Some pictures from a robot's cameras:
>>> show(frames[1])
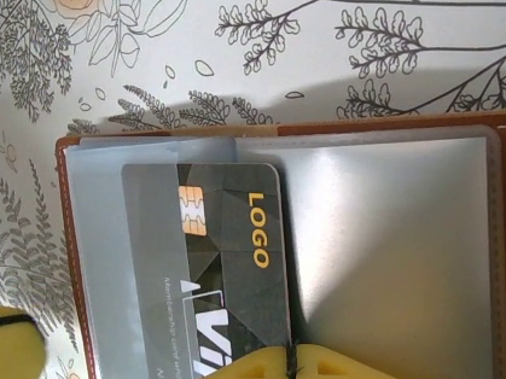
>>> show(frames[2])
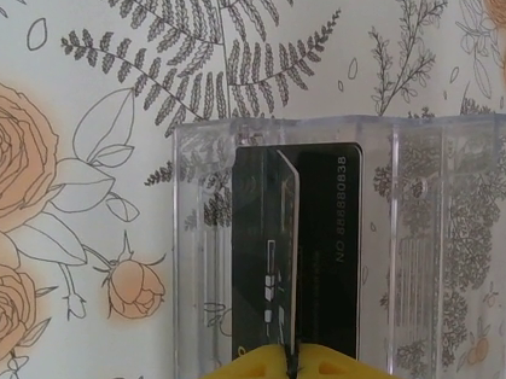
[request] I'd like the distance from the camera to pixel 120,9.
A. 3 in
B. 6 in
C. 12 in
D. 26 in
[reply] B. 6 in
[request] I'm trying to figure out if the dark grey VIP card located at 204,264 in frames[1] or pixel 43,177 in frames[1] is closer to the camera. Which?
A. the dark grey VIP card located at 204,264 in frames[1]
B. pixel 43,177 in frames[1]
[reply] A. the dark grey VIP card located at 204,264 in frames[1]
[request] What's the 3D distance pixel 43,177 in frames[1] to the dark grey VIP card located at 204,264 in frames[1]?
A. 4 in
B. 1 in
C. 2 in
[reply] A. 4 in
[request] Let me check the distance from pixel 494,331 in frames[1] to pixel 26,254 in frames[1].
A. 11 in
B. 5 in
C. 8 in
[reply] C. 8 in
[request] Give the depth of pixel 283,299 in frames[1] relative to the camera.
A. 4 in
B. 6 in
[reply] A. 4 in
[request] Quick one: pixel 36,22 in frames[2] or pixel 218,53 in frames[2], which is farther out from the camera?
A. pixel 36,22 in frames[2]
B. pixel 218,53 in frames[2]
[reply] B. pixel 218,53 in frames[2]
